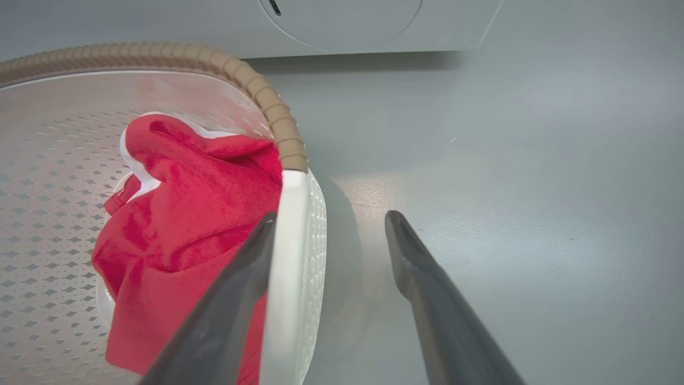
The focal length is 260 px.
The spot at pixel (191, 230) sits 15.3 cm from the camera.
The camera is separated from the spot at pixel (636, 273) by 20.0 cm.
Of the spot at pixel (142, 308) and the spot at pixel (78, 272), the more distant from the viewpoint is the spot at pixel (78, 272).
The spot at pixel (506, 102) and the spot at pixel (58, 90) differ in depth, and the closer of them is the spot at pixel (58, 90).
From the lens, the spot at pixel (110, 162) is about 22.5 cm away.
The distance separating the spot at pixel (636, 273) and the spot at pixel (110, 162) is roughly 45.0 cm.
